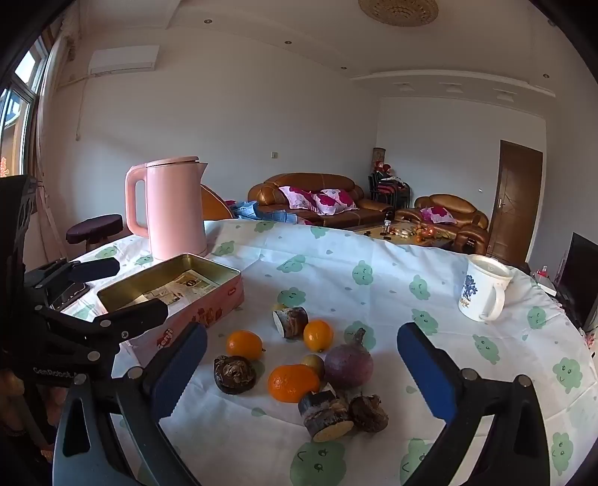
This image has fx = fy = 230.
white printed mug position in the image: [484, 292]
pink kettle position in the image: [172, 209]
viewer distance to the spot at [328, 126]: 3334mm
pink tin visible: 1
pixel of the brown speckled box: Not found
measured depth of the spot at [384, 115]: 3947mm
